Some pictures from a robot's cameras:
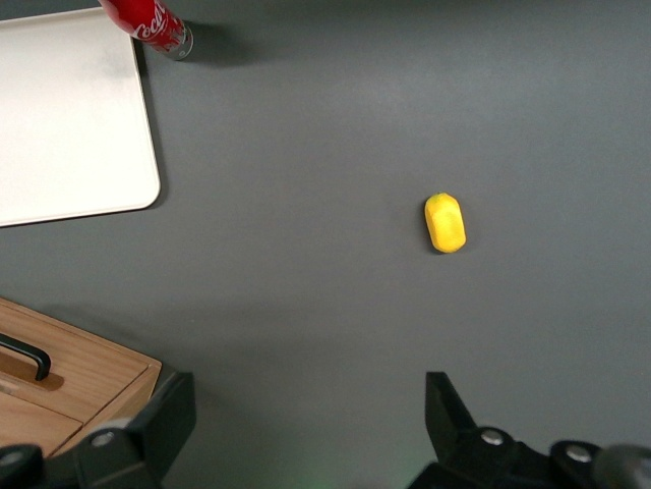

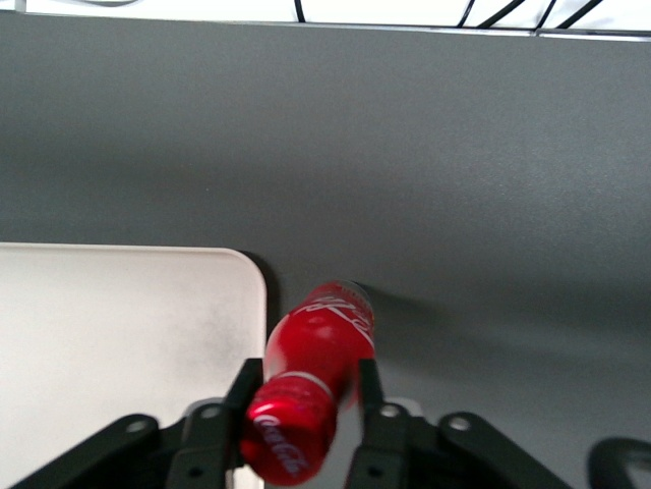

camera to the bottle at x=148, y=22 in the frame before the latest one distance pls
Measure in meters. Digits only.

0.414

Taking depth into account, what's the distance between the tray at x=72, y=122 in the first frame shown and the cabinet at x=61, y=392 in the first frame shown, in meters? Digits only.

0.359

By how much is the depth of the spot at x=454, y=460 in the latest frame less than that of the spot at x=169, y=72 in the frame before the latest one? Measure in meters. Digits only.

0.437

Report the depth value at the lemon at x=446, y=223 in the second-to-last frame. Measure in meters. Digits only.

0.514

